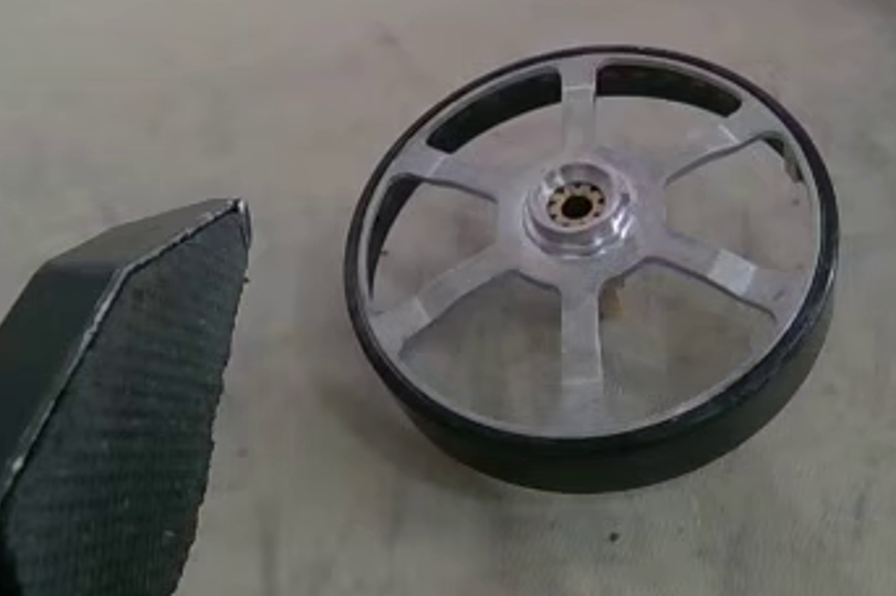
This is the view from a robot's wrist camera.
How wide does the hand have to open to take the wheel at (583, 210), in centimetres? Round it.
~8 centimetres
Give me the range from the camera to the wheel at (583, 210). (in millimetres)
~180 millimetres
